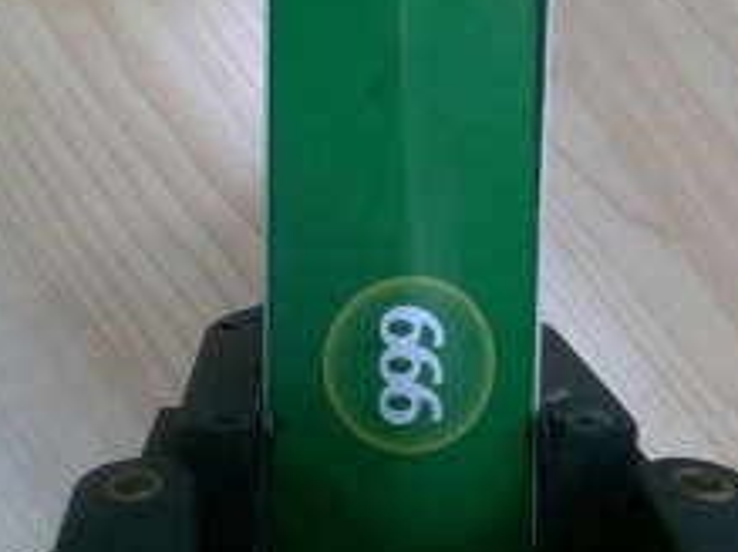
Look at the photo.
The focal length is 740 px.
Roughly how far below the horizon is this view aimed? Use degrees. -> 81°
